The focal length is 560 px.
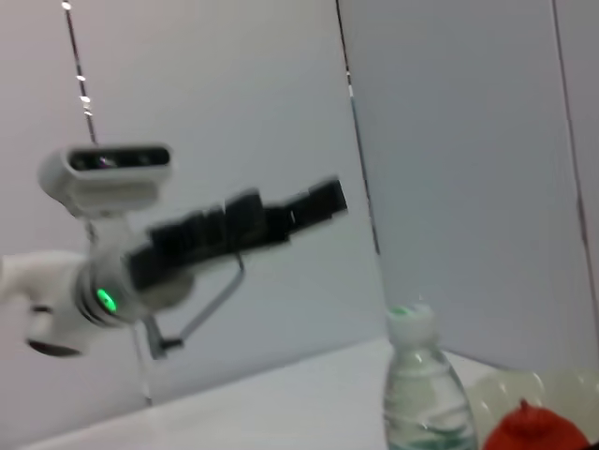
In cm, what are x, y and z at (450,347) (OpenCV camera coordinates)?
(21.0, 17.6, 82.7)

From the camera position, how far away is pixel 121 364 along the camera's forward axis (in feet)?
2.703

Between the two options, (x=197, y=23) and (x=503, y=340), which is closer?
(x=503, y=340)

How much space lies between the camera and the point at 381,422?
639 millimetres

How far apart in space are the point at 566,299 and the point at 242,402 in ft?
1.404

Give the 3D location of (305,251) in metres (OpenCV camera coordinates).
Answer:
(0.000, 0.041, 0.921)

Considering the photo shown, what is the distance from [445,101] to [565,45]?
190 millimetres

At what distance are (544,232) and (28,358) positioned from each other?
0.678 metres

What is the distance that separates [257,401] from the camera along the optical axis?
765mm

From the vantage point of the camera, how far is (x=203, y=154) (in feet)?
2.816

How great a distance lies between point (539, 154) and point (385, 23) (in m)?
0.332

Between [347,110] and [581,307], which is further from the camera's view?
[347,110]

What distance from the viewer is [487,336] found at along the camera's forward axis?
0.750 m

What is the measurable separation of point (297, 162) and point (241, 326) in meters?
0.275

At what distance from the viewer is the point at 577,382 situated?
537 mm

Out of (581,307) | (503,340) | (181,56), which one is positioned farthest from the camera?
(181,56)

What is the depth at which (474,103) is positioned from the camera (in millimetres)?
691

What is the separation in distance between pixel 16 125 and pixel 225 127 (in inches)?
11.16

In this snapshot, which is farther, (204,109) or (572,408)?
(204,109)

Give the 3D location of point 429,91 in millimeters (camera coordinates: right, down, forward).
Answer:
(166, -181, 765)

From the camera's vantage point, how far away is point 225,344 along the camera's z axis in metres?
0.878

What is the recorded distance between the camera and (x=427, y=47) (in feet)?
2.471

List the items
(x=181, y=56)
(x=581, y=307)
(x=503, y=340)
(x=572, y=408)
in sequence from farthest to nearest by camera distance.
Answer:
(x=181, y=56) → (x=503, y=340) → (x=581, y=307) → (x=572, y=408)
